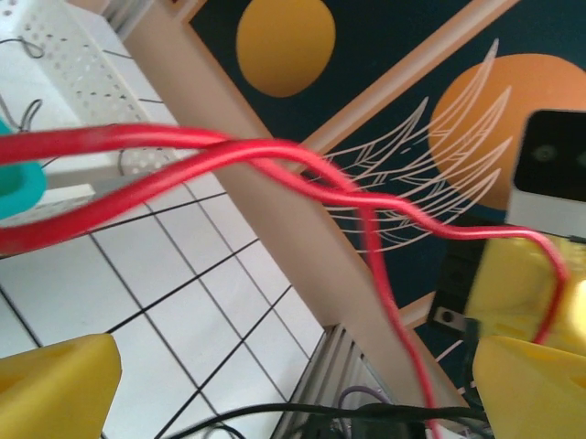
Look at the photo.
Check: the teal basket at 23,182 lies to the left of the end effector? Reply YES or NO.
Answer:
YES
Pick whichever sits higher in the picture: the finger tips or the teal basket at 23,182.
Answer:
the teal basket at 23,182
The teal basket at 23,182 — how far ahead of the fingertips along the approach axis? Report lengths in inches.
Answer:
~5.9 in
